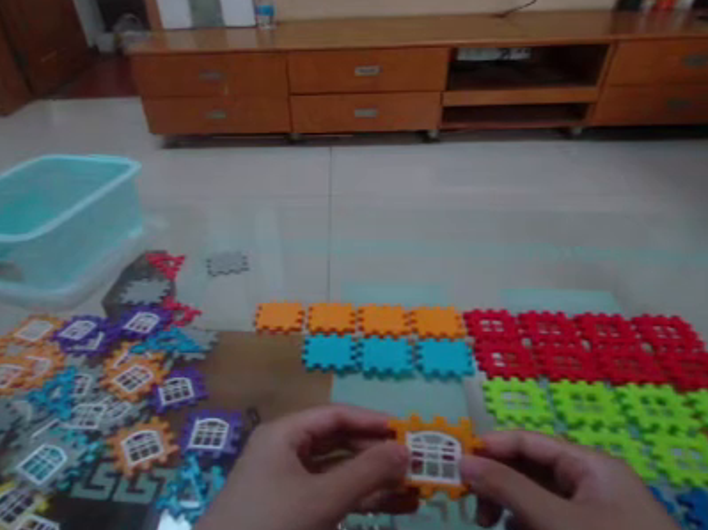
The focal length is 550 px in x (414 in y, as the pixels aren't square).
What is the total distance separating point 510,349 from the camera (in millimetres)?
584

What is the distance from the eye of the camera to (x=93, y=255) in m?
0.655

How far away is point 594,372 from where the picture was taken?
0.562 m

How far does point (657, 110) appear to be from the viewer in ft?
5.914

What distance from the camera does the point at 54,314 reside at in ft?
2.051

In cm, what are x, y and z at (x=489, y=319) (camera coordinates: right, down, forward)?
(14.1, 7.3, 62.0)

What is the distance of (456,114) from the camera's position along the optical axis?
190.5 centimetres

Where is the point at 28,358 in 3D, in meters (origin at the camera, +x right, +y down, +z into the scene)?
(-0.339, 0.127, 0.562)

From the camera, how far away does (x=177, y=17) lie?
1.819 meters

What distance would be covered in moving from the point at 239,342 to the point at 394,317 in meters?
0.397

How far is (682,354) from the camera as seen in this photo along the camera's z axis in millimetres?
584

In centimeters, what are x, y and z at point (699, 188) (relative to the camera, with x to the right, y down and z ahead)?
(119.3, -36.6, 201.6)

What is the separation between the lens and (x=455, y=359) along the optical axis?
0.572m

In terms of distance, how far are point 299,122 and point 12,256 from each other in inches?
57.36

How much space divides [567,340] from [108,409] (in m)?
0.453

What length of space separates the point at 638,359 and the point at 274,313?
0.362 metres
